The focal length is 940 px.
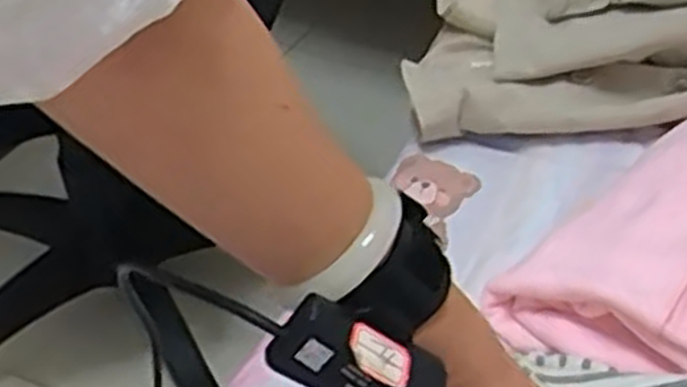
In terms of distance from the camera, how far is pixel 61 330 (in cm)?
123.5

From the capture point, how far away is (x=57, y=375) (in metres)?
1.212

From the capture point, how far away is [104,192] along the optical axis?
1.189 m

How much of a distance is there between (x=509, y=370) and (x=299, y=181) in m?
0.150

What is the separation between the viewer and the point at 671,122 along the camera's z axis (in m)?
0.811

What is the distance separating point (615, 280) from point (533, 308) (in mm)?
65

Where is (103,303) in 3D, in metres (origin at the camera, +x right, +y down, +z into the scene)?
(-0.297, 0.138, 1.238)

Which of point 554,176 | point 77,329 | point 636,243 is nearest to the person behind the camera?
point 636,243

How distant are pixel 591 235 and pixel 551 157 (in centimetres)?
12.2

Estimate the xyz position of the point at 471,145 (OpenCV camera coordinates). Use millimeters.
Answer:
(112, -41, 813)

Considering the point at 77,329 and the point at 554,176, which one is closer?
the point at 554,176

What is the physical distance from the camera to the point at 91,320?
123.6cm

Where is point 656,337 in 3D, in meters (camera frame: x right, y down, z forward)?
(0.200, 0.092, 0.584)

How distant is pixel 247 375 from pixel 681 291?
0.298 meters

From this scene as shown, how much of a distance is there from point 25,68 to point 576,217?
1.649ft

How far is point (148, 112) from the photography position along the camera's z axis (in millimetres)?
334

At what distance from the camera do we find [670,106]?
816mm

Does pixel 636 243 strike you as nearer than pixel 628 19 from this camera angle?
Yes

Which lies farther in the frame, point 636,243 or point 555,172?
point 555,172

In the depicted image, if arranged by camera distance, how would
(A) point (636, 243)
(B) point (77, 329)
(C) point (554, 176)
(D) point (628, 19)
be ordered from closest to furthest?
(A) point (636, 243)
(C) point (554, 176)
(D) point (628, 19)
(B) point (77, 329)

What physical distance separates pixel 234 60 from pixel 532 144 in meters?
0.495

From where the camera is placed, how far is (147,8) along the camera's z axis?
0.913ft

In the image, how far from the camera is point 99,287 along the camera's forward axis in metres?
1.240
